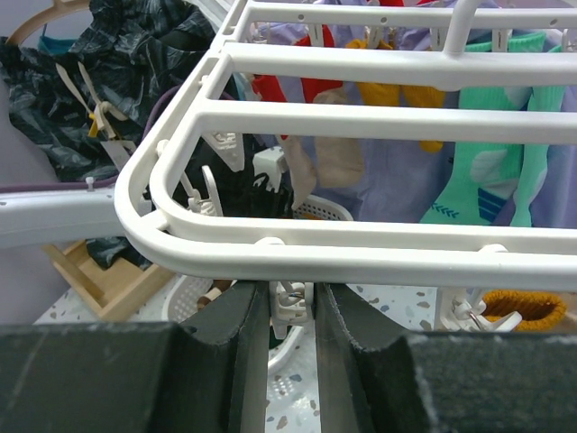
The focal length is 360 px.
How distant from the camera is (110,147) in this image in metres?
0.626

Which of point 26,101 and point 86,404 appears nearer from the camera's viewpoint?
point 86,404

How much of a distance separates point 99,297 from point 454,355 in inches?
32.08

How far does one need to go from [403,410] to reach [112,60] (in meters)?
0.618

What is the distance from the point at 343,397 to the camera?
0.069 metres

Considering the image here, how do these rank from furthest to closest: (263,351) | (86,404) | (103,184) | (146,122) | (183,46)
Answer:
(146,122)
(183,46)
(103,184)
(263,351)
(86,404)

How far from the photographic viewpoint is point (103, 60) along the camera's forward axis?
52.5cm

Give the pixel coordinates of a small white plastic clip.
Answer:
(288,307)

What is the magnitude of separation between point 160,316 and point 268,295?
62.4 centimetres

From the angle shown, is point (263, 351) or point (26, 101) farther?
point (26, 101)

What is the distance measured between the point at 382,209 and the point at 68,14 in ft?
1.891

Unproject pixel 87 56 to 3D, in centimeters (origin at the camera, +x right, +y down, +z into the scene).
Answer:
(-30.9, -24.6, 51.9)

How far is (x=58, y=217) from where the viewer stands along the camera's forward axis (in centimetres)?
35.6

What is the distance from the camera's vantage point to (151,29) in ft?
1.559

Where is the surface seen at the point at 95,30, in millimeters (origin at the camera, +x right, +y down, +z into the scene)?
(-286, -273, 499)

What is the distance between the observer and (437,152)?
53.2cm

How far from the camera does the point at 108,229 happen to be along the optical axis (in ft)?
1.294

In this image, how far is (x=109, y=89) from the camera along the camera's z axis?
0.554 meters
